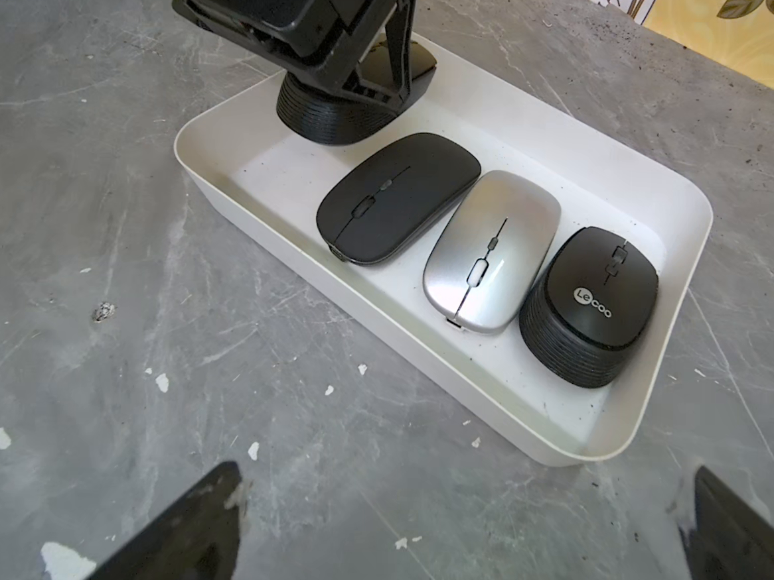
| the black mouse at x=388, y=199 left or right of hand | Left. |
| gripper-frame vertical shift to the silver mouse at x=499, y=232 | 28 mm down. |
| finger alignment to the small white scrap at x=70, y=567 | 139 mm to the left, 89 mm down. |
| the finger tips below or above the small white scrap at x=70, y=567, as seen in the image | Above. |
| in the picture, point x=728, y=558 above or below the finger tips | Below. |
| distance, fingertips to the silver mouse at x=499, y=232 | 173 mm. |
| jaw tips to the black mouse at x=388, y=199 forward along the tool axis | 186 mm. |
